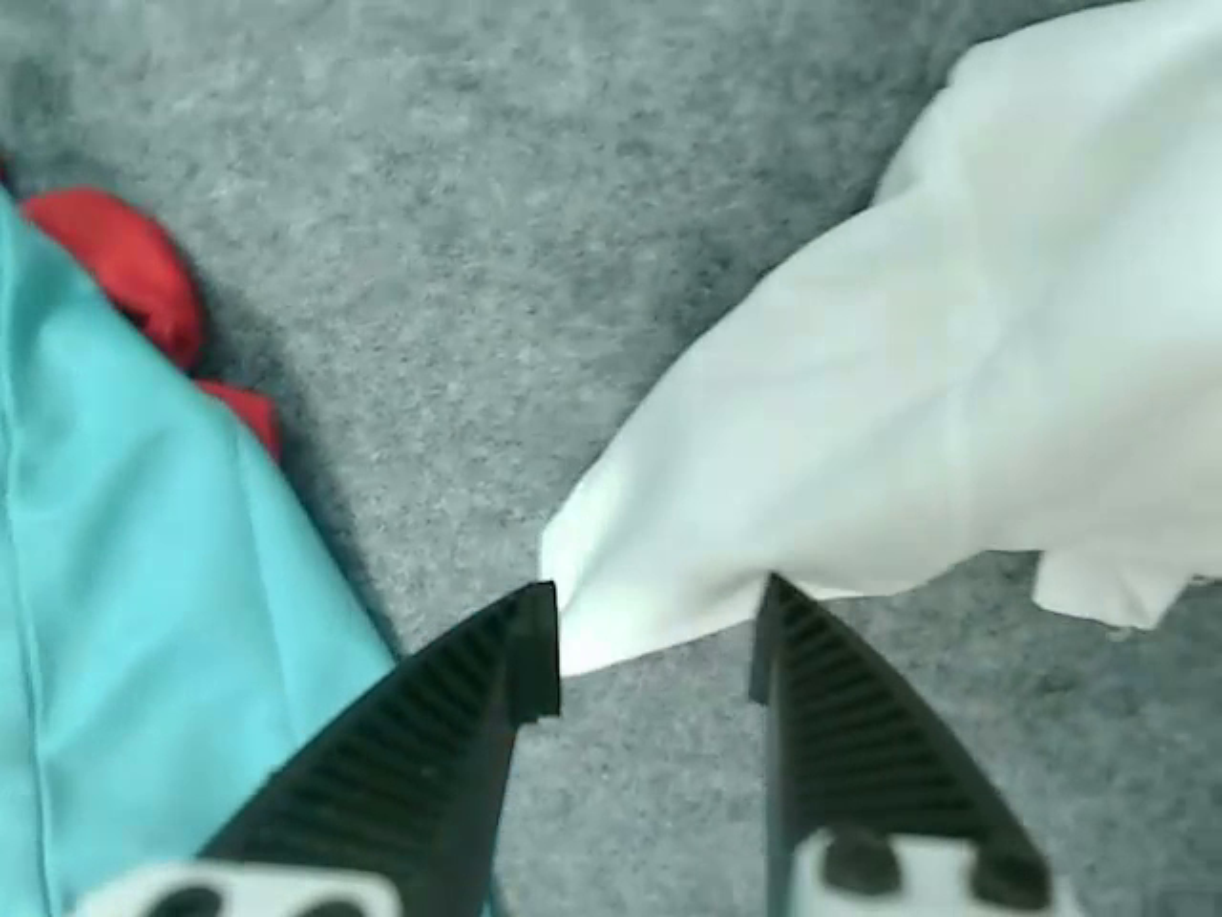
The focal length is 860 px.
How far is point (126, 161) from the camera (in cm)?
16.8
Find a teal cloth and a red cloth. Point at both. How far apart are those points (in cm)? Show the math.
Teal cloth: pixel (136, 574), depth ≈ 16.3 cm
Red cloth: pixel (125, 270), depth ≈ 16.2 cm
Difference in the image plane ≈ 5.7 cm
Depth difference = 16.3 - 16.2 = 0.1 cm
Straight-line distance = √(difference in the image plane² + depth difference²) = √(5.7² + 0.1²) = 5.7 cm
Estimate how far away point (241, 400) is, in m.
0.17
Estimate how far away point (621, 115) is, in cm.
16.1
